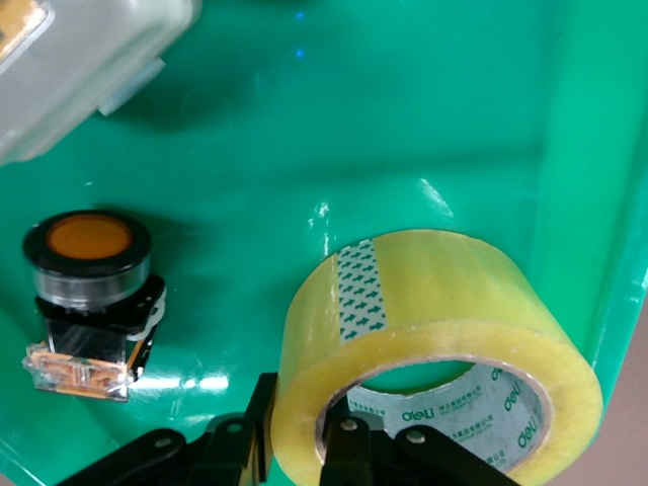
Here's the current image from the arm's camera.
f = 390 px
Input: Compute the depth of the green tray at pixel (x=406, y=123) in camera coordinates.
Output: Estimated at 11.8 centimeters.
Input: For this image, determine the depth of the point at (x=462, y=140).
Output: 12.2 centimeters from the camera.
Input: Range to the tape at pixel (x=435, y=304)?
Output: Somewhere near 11.0 centimeters.
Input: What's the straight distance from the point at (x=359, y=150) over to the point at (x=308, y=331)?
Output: It comes to 6.0 centimeters.
